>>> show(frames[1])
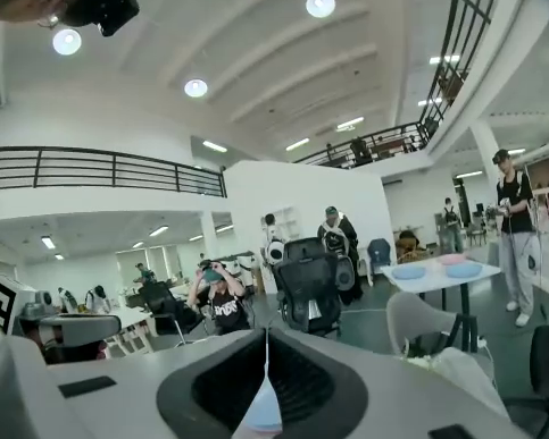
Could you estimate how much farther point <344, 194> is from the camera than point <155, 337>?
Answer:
1.44 meters
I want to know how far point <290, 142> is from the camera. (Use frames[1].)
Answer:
7.95 meters
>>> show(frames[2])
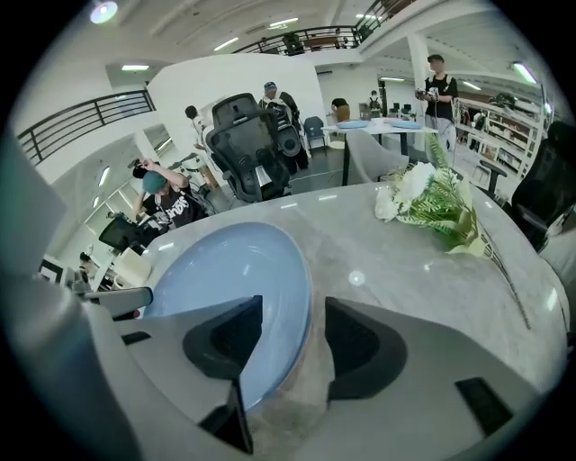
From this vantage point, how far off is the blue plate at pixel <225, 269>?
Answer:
0.17 meters
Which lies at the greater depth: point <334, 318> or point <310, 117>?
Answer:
point <310, 117>
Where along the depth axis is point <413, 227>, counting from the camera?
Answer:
0.17 meters
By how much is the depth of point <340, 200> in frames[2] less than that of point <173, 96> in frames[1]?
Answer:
4.04 meters
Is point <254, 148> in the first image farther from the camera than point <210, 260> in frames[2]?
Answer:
yes
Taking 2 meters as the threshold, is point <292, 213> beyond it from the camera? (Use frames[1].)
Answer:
yes
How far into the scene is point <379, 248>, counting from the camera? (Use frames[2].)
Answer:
0.17 meters
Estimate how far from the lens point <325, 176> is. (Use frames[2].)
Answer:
2.00 meters
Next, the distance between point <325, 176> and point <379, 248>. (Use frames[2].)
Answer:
2.08 meters
